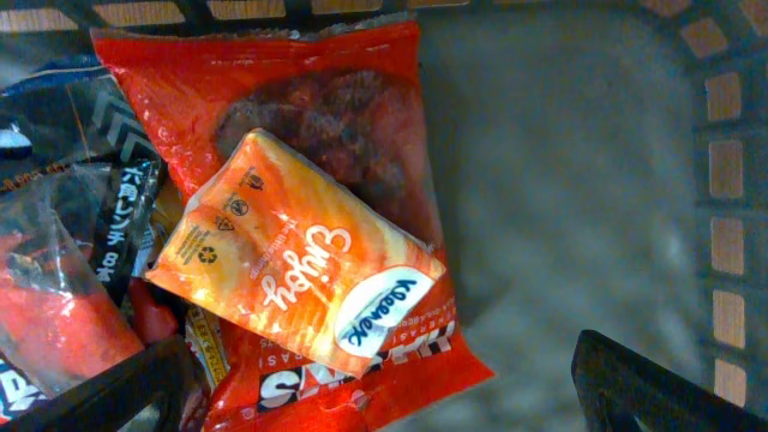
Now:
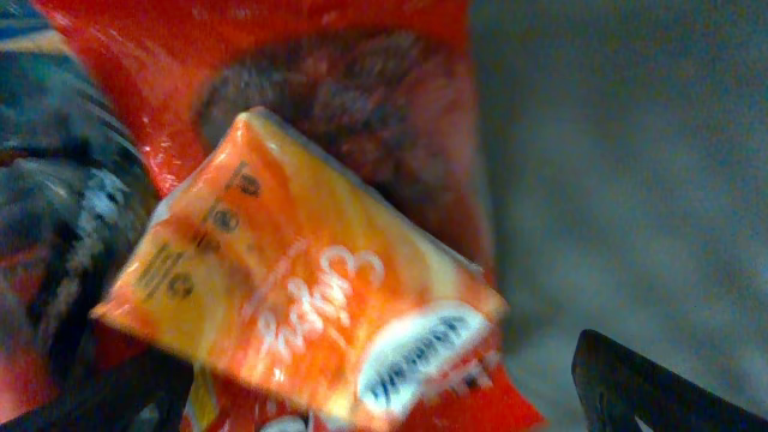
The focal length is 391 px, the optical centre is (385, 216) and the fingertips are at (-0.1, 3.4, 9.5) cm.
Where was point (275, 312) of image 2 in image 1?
[274, 276]
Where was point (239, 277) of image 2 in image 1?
[248, 249]
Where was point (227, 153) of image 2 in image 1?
[240, 160]
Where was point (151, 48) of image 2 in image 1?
[182, 88]
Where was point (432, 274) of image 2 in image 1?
[389, 246]
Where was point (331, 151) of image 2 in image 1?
[314, 160]
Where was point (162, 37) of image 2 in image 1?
[190, 80]
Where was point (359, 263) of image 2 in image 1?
[335, 238]
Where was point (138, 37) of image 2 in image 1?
[173, 81]
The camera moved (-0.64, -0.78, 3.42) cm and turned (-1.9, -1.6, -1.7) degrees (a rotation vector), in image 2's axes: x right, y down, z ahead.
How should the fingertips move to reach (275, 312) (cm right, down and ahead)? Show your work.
Same point in image 1: (274, 276)
Lens distortion: small
Corrected for the turn = (274, 276) rotated by (1.9, 1.6, 1.7) degrees = (285, 259)
Disparity in y = 259 − 312 = -53 px
Pixels from centre = 259 − 216 = 43 px
Depth = (focal length × move down − pixels from centre × move ahead) / disparity = (391 × (-0.78) − 43 × 3.42) / (-53) = (-304.98 − 147.06) / (-53) = -452.04 / (-53) = 8.5 cm
Right of the camera = (x − centre x) × depth / focal length = (275 − 385) × 8.5 / 391 = -2.4 cm
Down from the camera = (y − centre y) × depth / focal length = (312 − 216) × 8.5 / 391 = 2.1 cm
Offset = (right, down, depth) − fingertips = (-2.4, 2.1, 8.5) − (-0.1, 3.4, 9.5) = (-2.3, -1.3, -1.0) cm
Would closing now pinch that exact spot? maybe
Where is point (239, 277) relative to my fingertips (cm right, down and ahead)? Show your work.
Same point in image 1: (248, 249)
Lens distortion: small
Corrected for the turn = (248, 249) rotated by (1.9, 1.6, 1.7) degrees = (260, 232)
Disparity in y = 232 − 277 = -45 px
Pixels from centre = 232 − 216 = 16 px
Depth = (focal length × move down − pixels from centre × move ahead) / disparity = (391 × (-0.78) − 16 × 3.42) / (-45) = (-304.98 − 54.72) / (-45) = -359.7 / (-45) = 8.0 cm
Right of the camera = (x − centre x) × depth / focal length = (239 − 385) × 8.0 / 391 = -3.0 cm
Down from the camera = (y − centre y) × depth / focal length = (277 − 216) × 8.0 / 391 = 1.2 cm
Offset = (right, down, depth) − fingertips = (-3.0, 1.2, 8.0) − (-0.1, 3.4, 9.5) = (-2.9, -2.2, -1.5) cm
Would closing now pinch that exact spot? no
